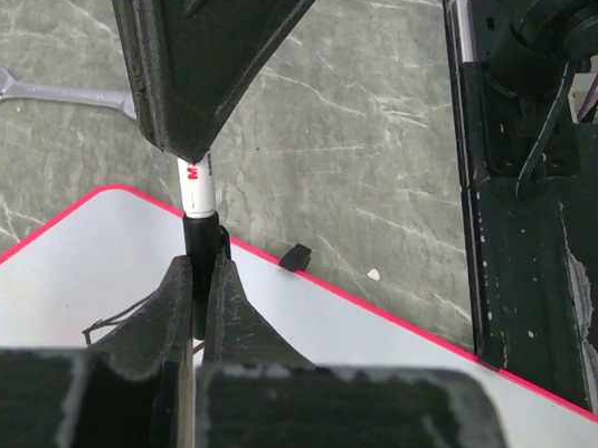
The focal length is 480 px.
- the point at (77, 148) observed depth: 17.7in.
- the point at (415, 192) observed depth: 16.9in.
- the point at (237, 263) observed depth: 14.4in.
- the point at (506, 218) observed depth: 16.4in.
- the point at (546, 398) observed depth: 13.4in.
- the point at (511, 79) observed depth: 17.0in.
